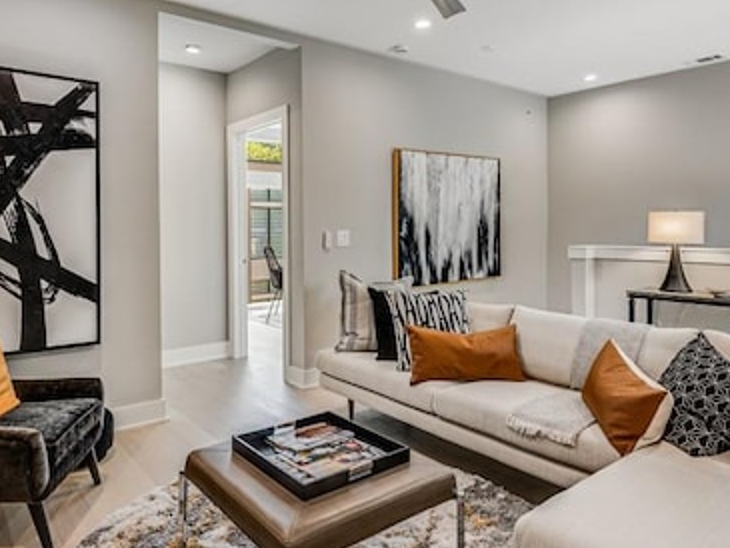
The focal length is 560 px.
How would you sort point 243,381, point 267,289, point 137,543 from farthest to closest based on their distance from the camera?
point 267,289 → point 243,381 → point 137,543

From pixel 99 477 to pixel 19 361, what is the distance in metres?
0.86

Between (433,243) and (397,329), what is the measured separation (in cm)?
204

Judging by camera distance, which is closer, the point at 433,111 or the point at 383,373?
the point at 383,373

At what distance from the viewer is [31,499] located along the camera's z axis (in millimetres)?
2016

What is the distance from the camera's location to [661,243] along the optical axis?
5276mm

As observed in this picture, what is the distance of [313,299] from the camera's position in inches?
172

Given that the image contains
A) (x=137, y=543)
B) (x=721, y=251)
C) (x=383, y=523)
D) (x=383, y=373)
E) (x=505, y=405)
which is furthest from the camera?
(x=721, y=251)

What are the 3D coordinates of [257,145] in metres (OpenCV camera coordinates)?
(-1.74, -2.07, 8.57)

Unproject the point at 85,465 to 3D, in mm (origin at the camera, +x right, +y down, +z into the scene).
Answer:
(-1402, 944, 2720)

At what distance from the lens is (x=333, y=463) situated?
1.95m

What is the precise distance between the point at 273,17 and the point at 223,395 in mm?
2773

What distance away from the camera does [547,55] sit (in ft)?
16.0

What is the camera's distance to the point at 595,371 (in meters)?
2.59

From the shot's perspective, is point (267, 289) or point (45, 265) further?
point (267, 289)

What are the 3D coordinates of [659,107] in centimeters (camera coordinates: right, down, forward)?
(291, -169, 575)

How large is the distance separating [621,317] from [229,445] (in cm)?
500

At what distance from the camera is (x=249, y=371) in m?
4.81

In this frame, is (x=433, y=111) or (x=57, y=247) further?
(x=433, y=111)

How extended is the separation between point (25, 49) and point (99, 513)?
2471mm

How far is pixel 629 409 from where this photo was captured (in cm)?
230

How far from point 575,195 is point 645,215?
2.44 feet

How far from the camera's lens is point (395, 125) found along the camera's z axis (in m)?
4.87
